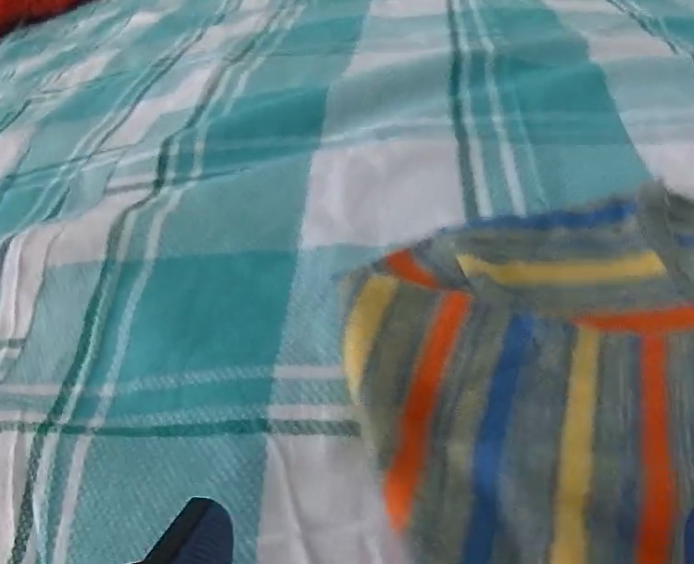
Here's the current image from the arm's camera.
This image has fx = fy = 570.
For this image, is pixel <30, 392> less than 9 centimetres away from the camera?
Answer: no
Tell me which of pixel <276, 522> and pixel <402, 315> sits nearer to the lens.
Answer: pixel <276, 522>
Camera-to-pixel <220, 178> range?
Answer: 29.5 centimetres
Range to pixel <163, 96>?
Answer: 41.0 centimetres
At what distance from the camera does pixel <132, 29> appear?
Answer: 63.1 centimetres
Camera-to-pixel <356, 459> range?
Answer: 17.2 centimetres
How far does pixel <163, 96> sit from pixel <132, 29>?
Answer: 31.0 centimetres
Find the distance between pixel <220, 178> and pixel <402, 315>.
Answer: 14.9 centimetres
